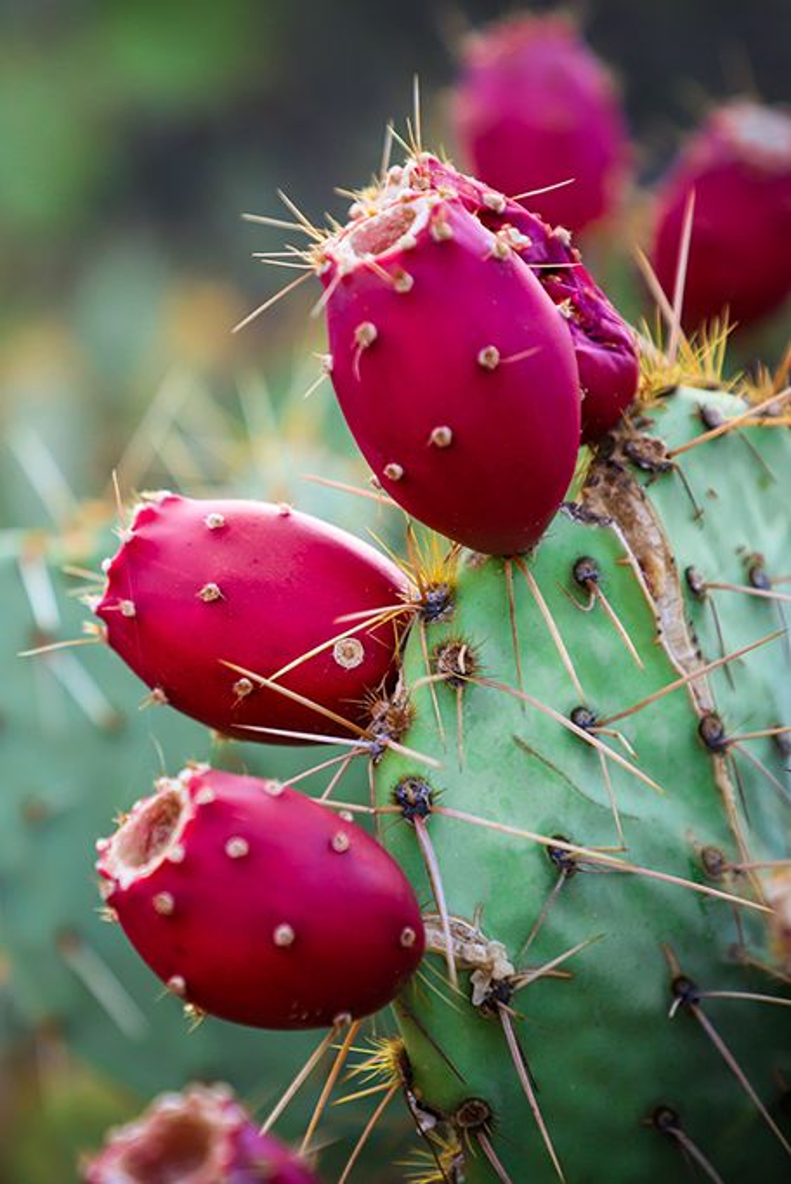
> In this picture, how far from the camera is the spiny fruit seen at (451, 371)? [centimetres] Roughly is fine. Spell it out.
thirty-nine centimetres
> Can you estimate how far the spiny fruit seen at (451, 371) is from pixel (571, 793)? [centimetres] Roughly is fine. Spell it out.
nine centimetres
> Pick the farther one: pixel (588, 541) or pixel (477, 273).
pixel (588, 541)
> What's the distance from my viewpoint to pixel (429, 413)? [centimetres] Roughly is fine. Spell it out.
thirty-nine centimetres
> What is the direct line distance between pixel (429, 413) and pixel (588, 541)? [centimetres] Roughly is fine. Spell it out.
seven centimetres
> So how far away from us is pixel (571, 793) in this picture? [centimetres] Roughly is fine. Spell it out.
forty-three centimetres
